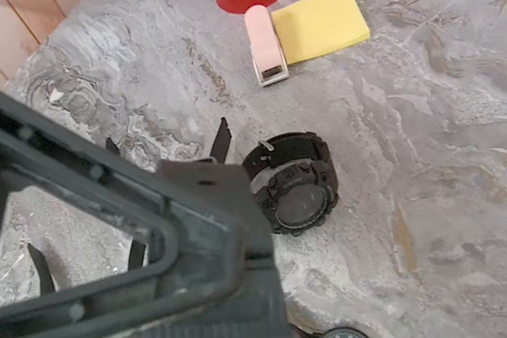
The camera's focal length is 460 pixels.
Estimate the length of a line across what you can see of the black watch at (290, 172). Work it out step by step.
Actual span ≈ 7.6 cm
Edges: (277, 135), (311, 227)
Span in pixels = √((311 − 277)² + (227 − 135)²) = 98 px
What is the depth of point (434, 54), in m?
0.381
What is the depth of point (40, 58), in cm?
60.3
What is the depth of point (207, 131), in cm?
43.2
